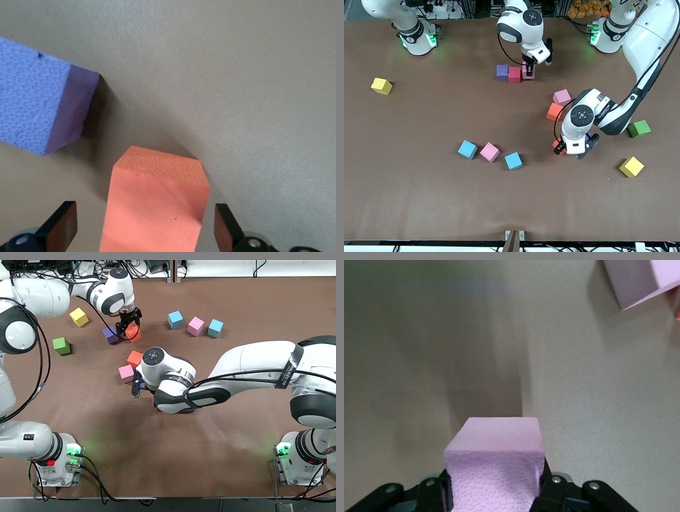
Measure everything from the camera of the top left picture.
Prompt: Camera distance of the orange cube at [154, 214]? Reply in plain English.
Response: I'd say 0.143 metres.

Prompt: Can you tell how far the spot at [234, 42] is from the camera? Reply in plain English.
Response: It's roughly 0.186 metres from the lens.

Prompt: Taking depth into account, what's the distance between the spot at [226, 58] and the orange cube at [154, 214]? Reply in plain English.
Response: Roughly 0.129 metres.

Prompt: Distance between the spot at [41, 96] and the spot at [114, 250] please
Reply in plain English.
Response: Roughly 0.106 metres.

Prompt: Would the spot at [114, 250] be farther from the viewpoint than the spot at [226, 58]?
Response: no

